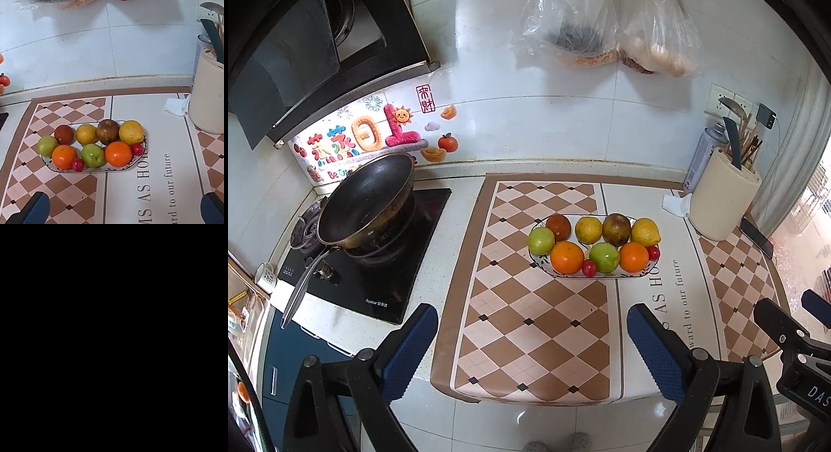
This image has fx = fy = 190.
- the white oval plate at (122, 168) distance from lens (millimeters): 410
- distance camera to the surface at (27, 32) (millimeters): 536
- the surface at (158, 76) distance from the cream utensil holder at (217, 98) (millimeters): 265
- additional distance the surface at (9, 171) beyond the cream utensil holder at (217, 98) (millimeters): 70
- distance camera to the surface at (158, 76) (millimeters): 638
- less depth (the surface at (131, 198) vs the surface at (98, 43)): surface at (131, 198)
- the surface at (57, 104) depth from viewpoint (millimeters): 665
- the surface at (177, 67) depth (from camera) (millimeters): 613
